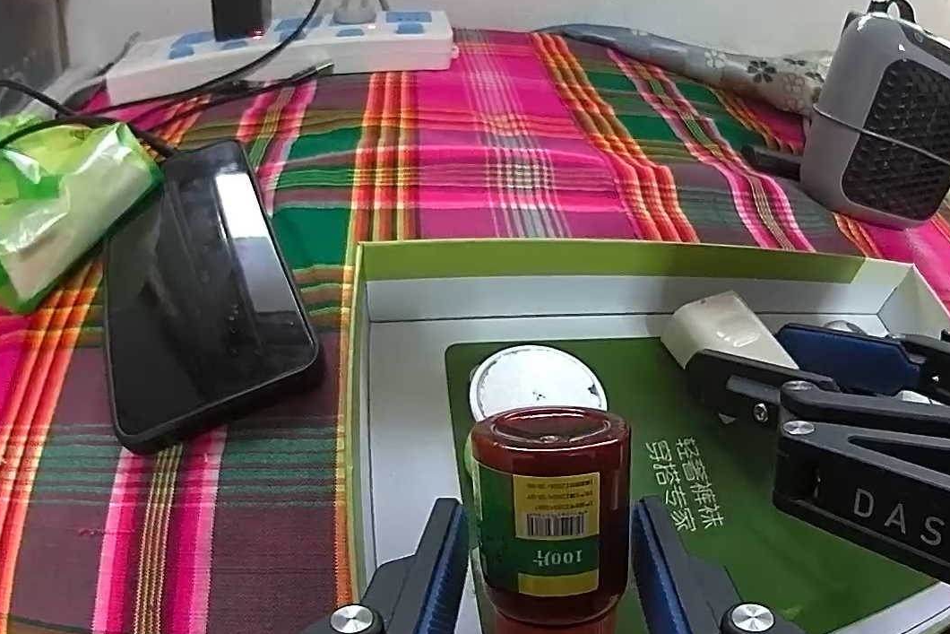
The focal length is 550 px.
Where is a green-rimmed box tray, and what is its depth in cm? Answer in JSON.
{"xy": [435, 308], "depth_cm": 18.2}
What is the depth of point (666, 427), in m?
0.175
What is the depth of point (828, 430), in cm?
10.6
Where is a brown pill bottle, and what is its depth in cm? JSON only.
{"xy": [548, 471], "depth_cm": 9.3}
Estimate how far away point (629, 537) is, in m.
0.111
